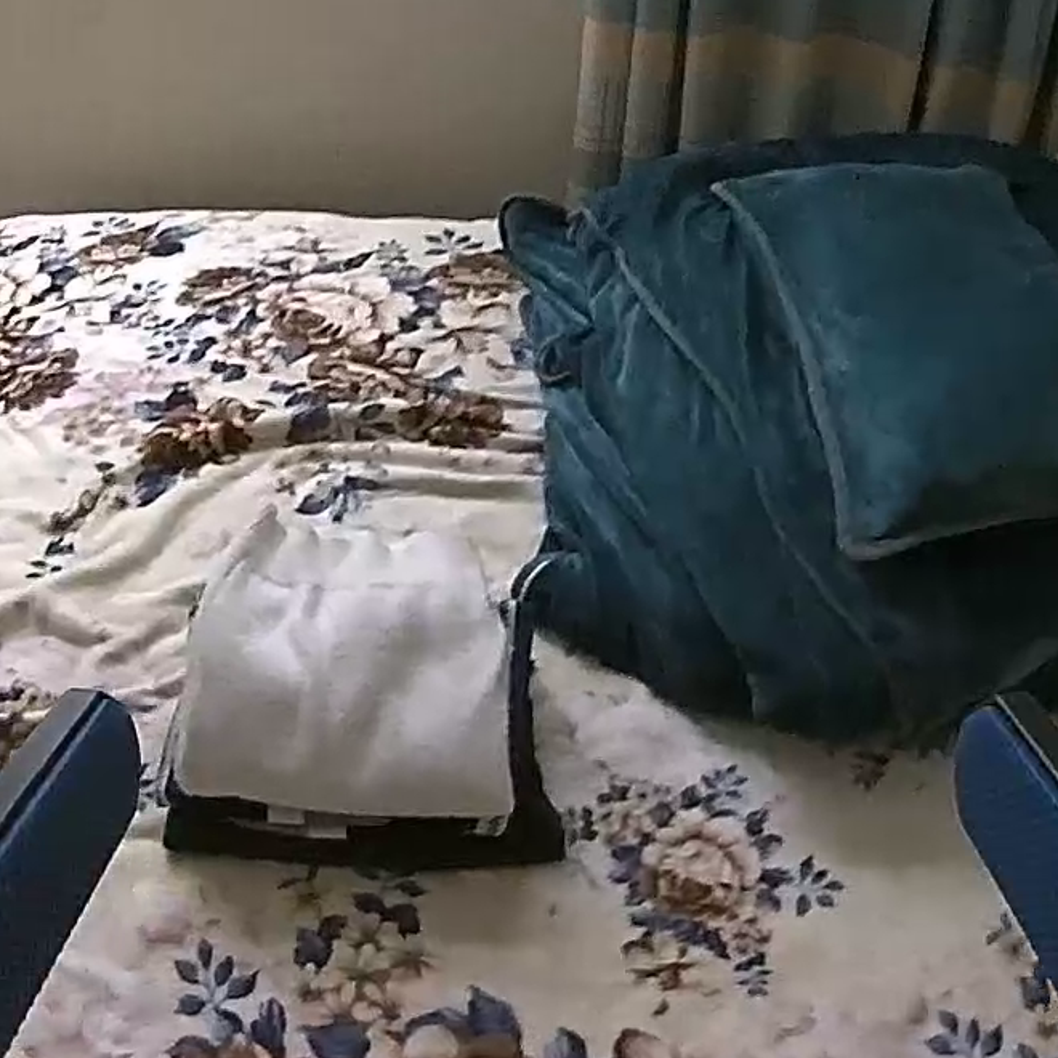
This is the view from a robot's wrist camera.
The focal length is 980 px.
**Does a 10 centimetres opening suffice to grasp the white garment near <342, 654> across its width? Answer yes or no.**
No.

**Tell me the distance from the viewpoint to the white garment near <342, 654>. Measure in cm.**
69.1 centimetres.

